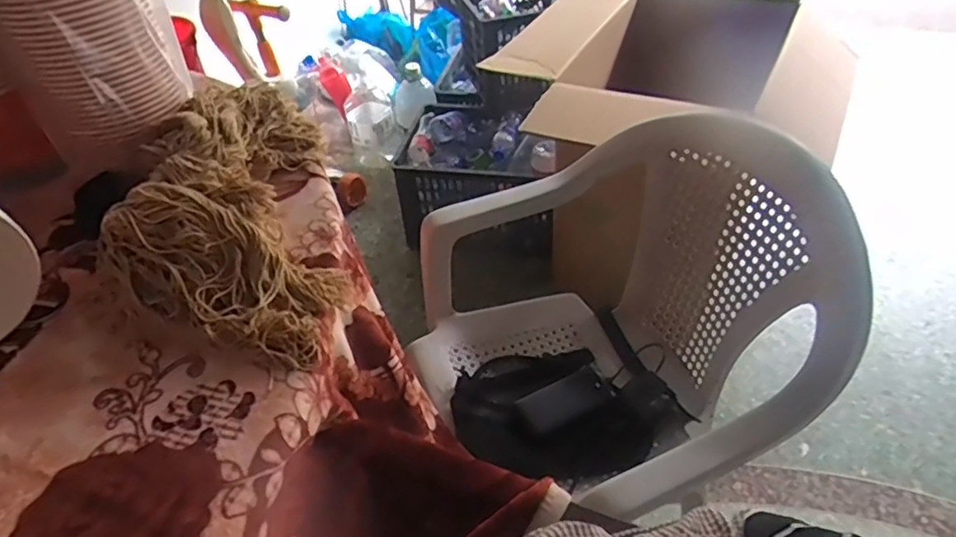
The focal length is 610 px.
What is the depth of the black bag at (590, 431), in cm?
94.1
